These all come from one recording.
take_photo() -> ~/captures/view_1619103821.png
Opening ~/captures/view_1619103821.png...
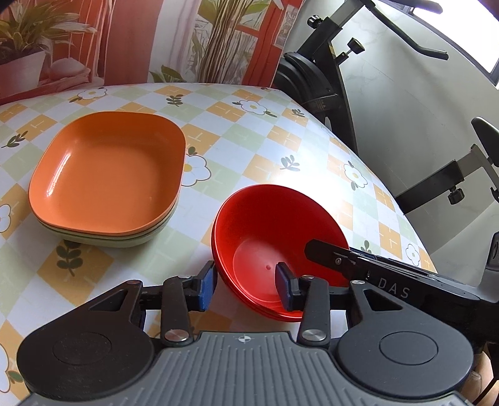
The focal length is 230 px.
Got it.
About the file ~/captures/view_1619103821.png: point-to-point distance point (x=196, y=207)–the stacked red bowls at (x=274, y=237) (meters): 0.087
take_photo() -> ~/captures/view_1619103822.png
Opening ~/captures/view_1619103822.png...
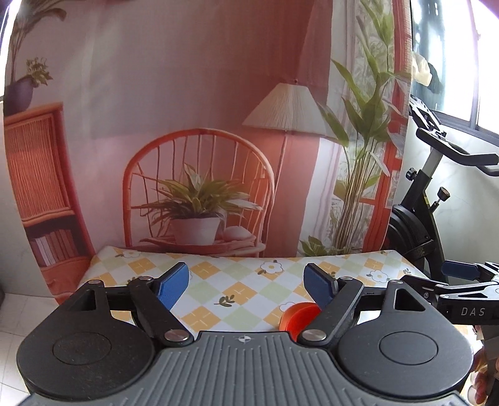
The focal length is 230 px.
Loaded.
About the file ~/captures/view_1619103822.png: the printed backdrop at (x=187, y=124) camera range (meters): 0.503
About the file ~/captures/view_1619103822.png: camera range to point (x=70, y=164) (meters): 0.453
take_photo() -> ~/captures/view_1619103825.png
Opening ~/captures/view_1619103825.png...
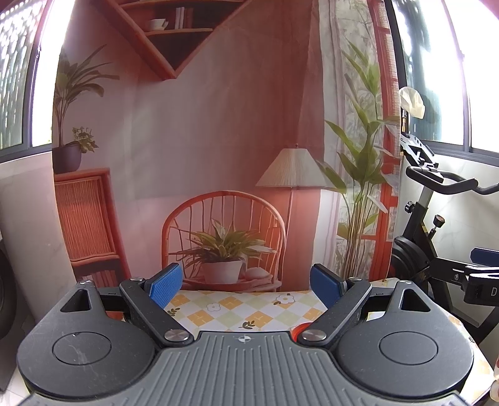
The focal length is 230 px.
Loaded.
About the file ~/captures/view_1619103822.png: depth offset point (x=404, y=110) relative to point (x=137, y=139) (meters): 0.152
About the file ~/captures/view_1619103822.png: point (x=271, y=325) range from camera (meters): 0.425
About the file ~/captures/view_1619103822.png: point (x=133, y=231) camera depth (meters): 0.616
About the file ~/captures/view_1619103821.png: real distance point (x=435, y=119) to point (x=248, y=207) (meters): 0.903
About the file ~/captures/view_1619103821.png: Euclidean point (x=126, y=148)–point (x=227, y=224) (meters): 0.153
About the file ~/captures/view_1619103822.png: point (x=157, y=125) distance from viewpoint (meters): 0.483
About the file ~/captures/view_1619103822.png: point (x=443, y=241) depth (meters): 0.862
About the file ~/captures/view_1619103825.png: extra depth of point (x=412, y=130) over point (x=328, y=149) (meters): 0.520
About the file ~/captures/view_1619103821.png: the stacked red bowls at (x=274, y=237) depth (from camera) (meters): 0.210
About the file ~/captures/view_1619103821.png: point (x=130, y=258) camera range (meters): 0.185
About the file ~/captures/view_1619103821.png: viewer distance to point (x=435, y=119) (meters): 0.610
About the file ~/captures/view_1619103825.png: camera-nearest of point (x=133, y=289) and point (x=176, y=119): point (x=133, y=289)
